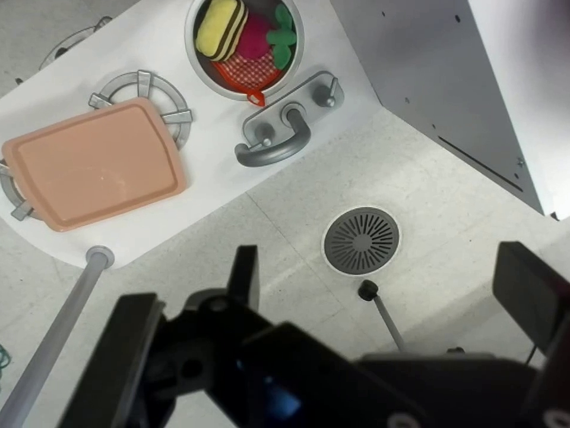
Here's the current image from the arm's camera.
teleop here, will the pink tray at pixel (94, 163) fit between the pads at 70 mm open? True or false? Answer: false
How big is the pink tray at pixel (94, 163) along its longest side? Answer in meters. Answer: That's around 0.228 m.
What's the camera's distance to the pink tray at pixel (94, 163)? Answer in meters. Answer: That's 0.620 m.
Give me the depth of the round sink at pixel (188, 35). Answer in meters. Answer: Approximately 0.589 m.
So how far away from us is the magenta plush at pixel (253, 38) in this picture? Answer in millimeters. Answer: 618 mm from the camera.
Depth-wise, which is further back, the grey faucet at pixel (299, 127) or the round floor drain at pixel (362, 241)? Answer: The farther one is the round floor drain.
